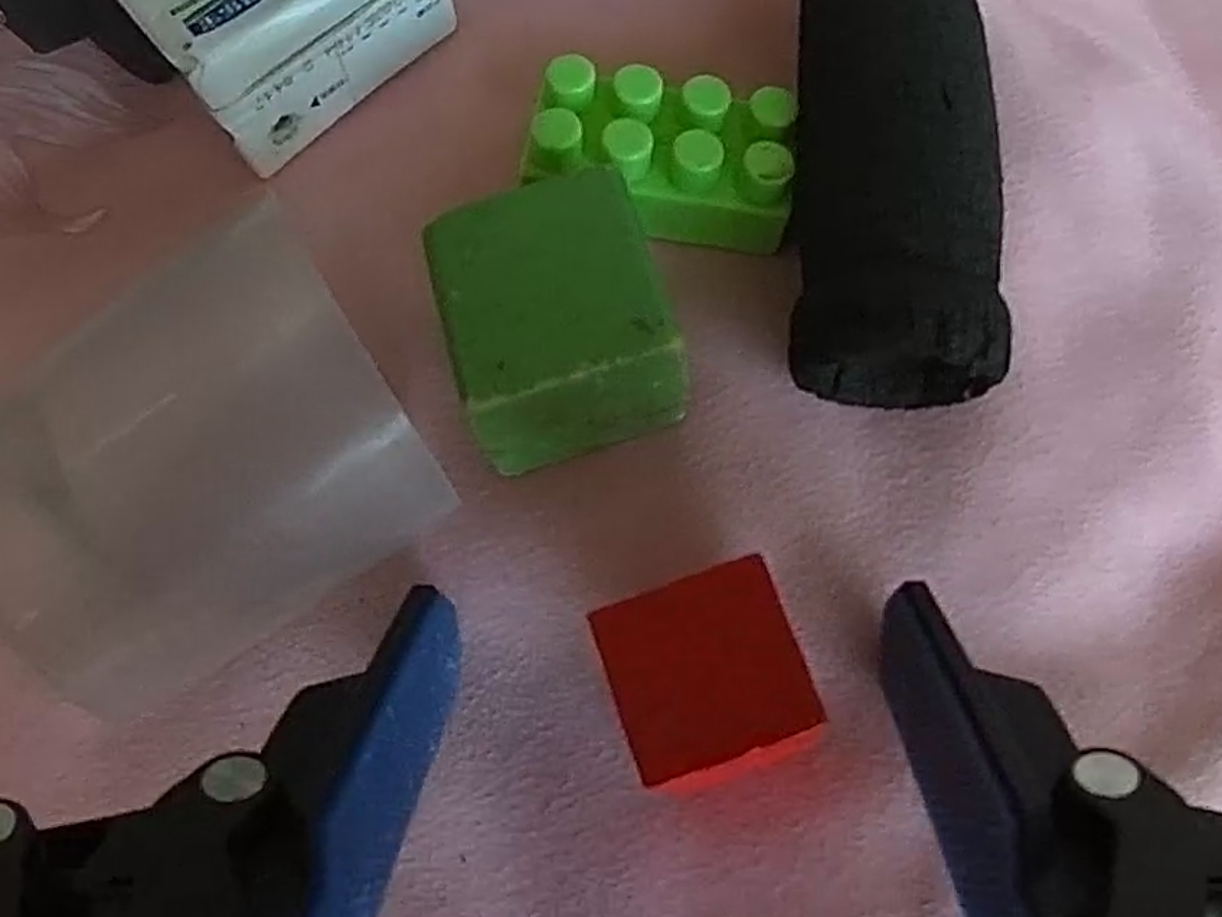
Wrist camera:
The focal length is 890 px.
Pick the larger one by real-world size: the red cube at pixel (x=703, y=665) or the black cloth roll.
black cloth roll
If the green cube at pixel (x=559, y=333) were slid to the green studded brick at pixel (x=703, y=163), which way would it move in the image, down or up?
up
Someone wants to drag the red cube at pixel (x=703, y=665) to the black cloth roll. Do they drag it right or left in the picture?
right
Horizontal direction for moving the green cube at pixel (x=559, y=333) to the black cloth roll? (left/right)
right
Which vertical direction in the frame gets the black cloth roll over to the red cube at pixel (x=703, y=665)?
down
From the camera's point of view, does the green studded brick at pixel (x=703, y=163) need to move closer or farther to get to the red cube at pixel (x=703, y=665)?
closer
